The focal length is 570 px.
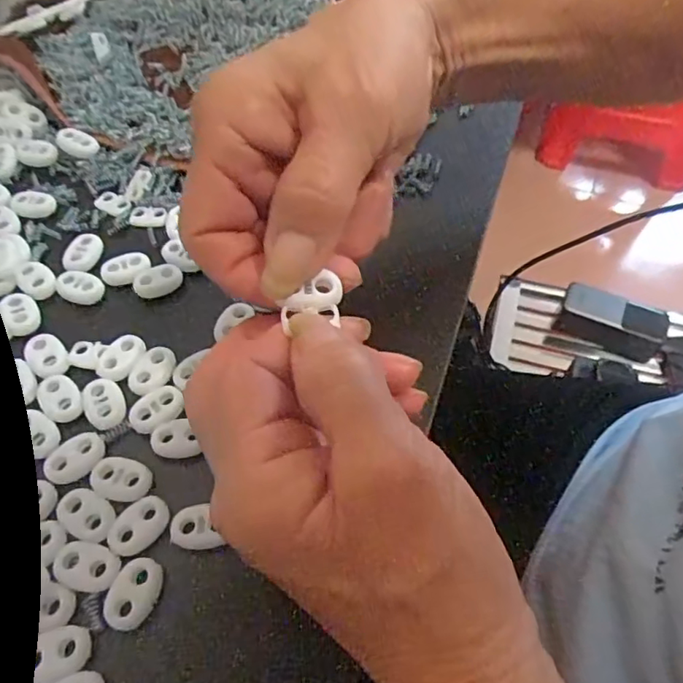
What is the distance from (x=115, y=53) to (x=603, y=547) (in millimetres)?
404

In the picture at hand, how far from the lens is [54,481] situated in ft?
0.698

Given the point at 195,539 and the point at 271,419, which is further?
the point at 195,539

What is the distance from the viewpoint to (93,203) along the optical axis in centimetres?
30.1

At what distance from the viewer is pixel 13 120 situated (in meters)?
0.329

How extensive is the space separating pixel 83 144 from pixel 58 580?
23.3 centimetres

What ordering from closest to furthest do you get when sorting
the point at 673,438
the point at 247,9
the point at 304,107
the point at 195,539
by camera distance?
1. the point at 304,107
2. the point at 195,539
3. the point at 673,438
4. the point at 247,9

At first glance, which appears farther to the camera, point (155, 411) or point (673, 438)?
point (673, 438)

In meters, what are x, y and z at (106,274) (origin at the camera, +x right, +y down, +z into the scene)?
(-0.111, -0.032, 0.268)

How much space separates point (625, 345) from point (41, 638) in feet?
2.368

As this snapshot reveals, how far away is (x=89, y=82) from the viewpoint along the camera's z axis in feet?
1.140

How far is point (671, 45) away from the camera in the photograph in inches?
9.43

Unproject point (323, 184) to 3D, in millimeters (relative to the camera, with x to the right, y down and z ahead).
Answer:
(-5, -47, 169)

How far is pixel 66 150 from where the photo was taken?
0.317m

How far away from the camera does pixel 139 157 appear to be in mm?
313

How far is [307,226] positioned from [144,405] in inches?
4.23

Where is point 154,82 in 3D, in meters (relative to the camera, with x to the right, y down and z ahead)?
(-0.120, -0.166, 0.364)

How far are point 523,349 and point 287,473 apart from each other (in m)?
0.684

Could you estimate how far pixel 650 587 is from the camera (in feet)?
0.767

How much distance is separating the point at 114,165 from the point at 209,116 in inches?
6.35

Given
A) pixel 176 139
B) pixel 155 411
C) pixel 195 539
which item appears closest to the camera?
pixel 195 539

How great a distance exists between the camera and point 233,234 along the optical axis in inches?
7.39

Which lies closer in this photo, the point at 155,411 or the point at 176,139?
the point at 155,411
